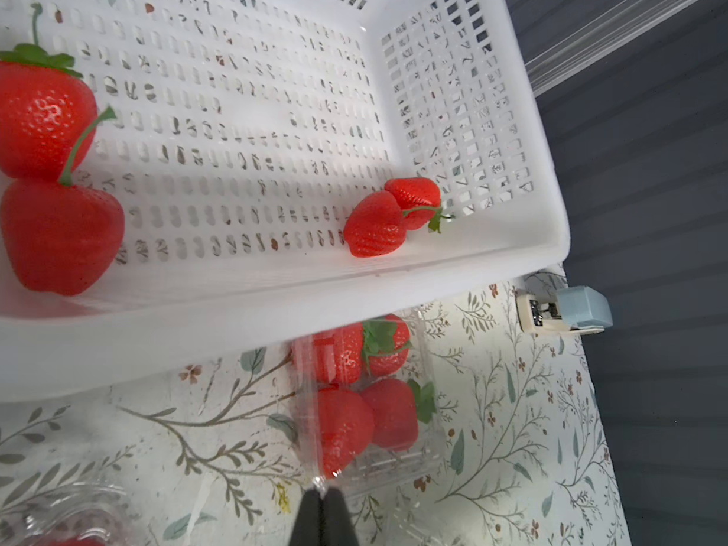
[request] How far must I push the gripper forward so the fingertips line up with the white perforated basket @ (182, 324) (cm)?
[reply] 1.8
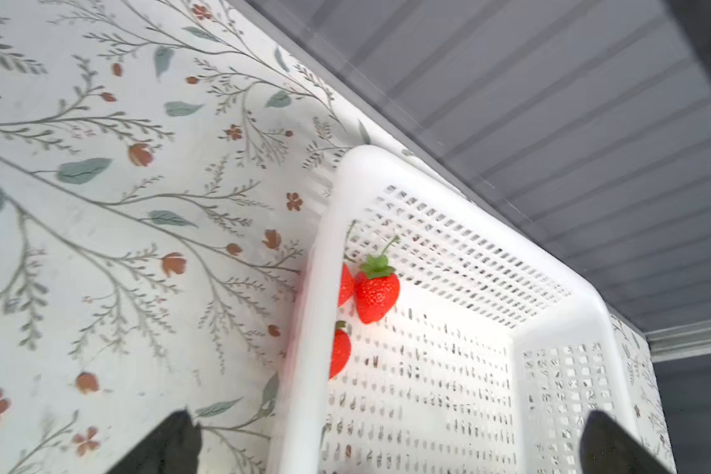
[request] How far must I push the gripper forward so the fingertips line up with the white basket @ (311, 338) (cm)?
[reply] 8.9
